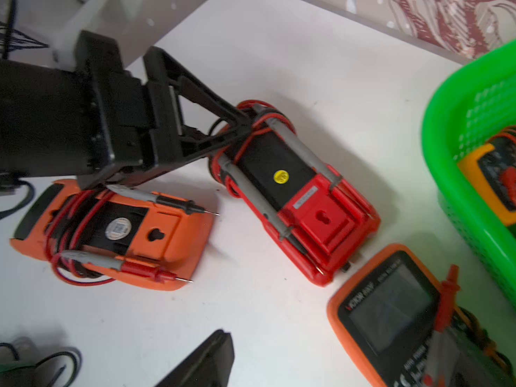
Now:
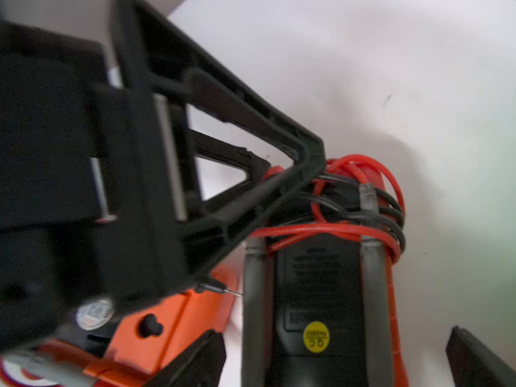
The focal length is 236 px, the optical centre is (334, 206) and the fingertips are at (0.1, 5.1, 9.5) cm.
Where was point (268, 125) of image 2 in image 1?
[217, 105]
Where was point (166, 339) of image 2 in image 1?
[166, 241]
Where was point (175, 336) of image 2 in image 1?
[172, 240]
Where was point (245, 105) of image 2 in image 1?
[205, 94]
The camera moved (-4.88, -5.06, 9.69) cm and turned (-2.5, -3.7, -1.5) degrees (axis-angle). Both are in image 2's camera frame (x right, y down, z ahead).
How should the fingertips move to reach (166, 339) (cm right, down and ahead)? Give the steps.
Same point in image 1: (166, 241)
Lens distortion: small
With the camera's turn undone = (166, 241) rotated by (2.5, 3.7, 1.5) degrees = (188, 225)
Shift in y = 225 − 339 = -114 px
Pixels from centre = 225 − 206 = 19 px
Depth = (focal length × move down − pixels from centre × move ahead) ÷ shift = (236 × (-5.06) − 19 × 9.69) ÷ (-114) = (-1194.16 − 184.11) ÷ (-114) = -1378.27 ÷ (-114) = 12.1 cm
Right of the camera ≈ -8.7 cm
Down from the camera ≈ 6.4 cm
From the fingertips = (right, down, depth) − fingertips = (-8.7, 6.4, 12.1) − (0.1, 5.1, 9.5) = (-8.8, 1.3, 2.6) cm
Would the fingertips close on that exact spot? no
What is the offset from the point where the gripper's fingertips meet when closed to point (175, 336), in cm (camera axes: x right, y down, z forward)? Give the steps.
Same point in image 1: (172, 240)
Lens distortion: small
With the camera's turn undone = (172, 240) rotated by (2.5, 3.7, 1.5) degrees = (194, 225)
Shift in y = 225 − 336 = -111 px
Pixels from centre = 225 − 206 = 19 px
Depth = (focal length × move down − pixels from centre × move ahead) ÷ shift = (236 × (-5.06) − 19 × 9.69) ÷ (-111) = (-1194.16 − 184.11) ÷ (-111) = -1378.27 ÷ (-111) = 12.4 cm
Right of the camera ≈ -8.4 cm
Down from the camera ≈ 6.5 cm
From the fingertips = (right, down, depth) − fingertips = (-8.4, 6.5, 12.4) − (0.1, 5.1, 9.5) = (-8.5, 1.4, 2.9) cm
Would the fingertips close on that exact spot? no
